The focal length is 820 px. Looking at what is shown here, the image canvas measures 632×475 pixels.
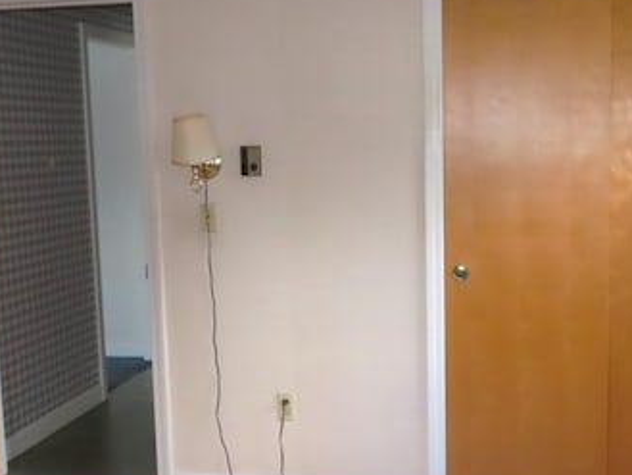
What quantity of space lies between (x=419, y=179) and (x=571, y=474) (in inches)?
50.1

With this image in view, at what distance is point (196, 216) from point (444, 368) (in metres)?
1.14

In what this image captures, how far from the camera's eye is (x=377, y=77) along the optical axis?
10.1 feet

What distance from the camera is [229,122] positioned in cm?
323

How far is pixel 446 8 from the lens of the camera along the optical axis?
3.01 meters

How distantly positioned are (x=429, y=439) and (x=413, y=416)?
0.35ft

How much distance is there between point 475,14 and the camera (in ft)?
9.81

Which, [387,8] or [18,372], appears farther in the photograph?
[18,372]

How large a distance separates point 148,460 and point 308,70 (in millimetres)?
1970

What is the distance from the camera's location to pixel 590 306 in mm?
2999

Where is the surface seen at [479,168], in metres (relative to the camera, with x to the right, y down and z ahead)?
(0.61, -0.26, 3.04)

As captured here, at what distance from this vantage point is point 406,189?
3.10 metres

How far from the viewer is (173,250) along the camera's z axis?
335cm

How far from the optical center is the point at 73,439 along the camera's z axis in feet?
13.9

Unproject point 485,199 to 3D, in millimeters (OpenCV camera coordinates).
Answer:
(635, -144, 3042)

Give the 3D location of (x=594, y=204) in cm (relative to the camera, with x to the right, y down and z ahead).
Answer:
(103, -12, 296)

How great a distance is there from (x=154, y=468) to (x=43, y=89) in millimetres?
1990

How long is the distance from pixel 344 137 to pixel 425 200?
391 millimetres

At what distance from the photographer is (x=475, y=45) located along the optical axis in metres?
3.00

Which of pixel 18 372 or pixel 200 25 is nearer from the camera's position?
pixel 200 25

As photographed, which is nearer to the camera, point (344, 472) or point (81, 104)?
point (344, 472)
